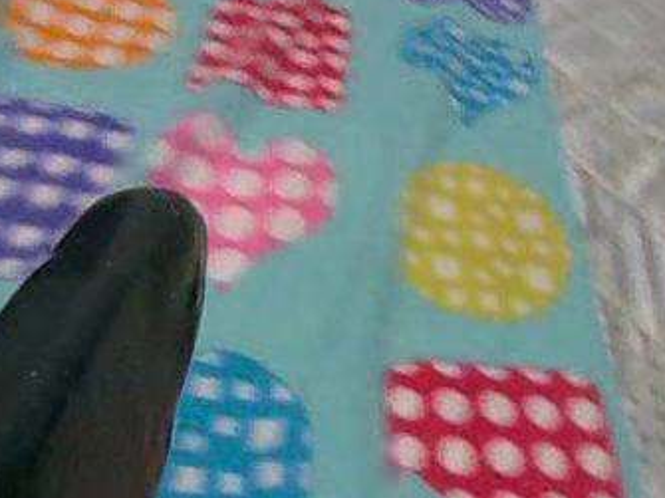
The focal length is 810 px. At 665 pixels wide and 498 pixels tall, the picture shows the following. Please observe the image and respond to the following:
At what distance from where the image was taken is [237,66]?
16.55 inches

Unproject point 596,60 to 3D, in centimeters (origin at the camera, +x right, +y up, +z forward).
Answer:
(17.2, 12.2, 50.5)

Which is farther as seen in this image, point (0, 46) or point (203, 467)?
point (0, 46)

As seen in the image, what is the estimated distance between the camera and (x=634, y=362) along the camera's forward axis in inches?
13.84

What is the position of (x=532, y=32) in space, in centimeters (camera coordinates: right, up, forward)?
(13.1, 14.0, 50.6)

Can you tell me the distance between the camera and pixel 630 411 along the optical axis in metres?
0.334

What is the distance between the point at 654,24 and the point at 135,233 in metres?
0.554

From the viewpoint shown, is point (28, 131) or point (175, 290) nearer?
point (175, 290)

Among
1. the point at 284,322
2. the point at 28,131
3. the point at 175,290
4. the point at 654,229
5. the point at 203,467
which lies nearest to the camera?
the point at 175,290

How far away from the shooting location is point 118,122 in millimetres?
381

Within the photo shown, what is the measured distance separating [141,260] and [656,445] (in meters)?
0.298

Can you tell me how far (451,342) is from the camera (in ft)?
1.106

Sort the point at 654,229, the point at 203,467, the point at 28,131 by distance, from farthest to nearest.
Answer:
the point at 654,229 > the point at 28,131 > the point at 203,467

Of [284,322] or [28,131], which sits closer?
[284,322]

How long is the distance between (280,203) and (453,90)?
0.138 meters

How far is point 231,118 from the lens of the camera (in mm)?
397

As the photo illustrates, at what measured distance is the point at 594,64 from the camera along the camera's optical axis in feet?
1.644

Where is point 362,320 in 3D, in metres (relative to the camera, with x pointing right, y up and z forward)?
(0.013, -0.029, 0.335)

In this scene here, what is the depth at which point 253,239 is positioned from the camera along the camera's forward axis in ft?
1.156

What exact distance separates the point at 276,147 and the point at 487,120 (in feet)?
0.403

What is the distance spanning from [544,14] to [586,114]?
0.335 feet

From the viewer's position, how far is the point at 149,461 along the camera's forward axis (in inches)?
3.44

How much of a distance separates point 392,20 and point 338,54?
0.054 m
